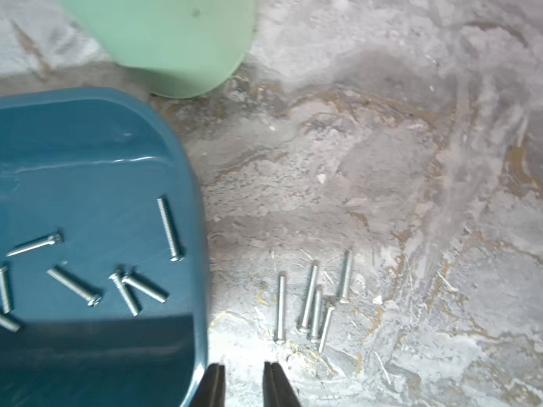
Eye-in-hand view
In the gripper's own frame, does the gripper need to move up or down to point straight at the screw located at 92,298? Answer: down
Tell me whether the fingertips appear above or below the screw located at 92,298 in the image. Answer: below
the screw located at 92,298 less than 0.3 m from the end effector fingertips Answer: yes
